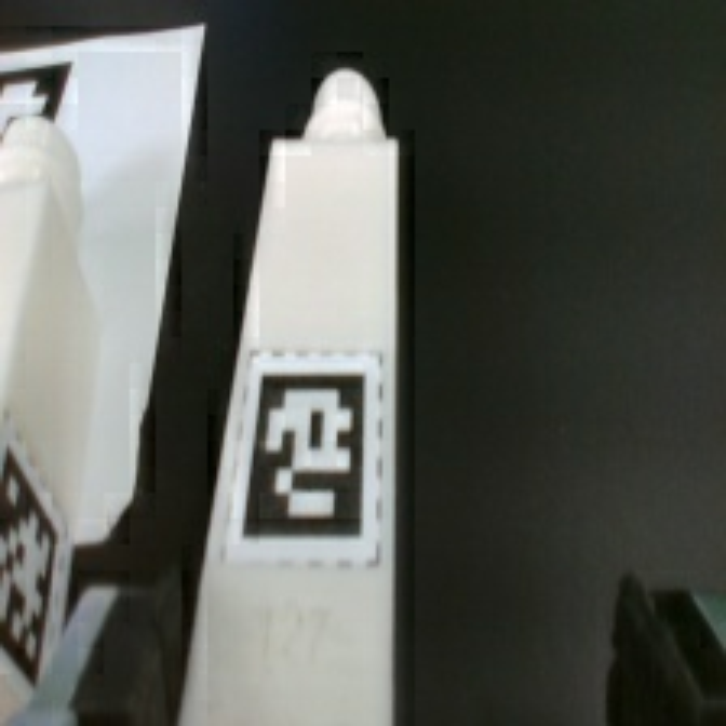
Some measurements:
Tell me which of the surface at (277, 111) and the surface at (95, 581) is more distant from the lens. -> surface at (277, 111)
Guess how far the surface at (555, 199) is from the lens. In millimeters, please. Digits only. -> 161
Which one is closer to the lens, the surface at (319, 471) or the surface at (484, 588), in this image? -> surface at (319, 471)
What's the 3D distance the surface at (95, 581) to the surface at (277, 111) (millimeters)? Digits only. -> 108
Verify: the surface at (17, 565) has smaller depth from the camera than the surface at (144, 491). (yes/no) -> Yes
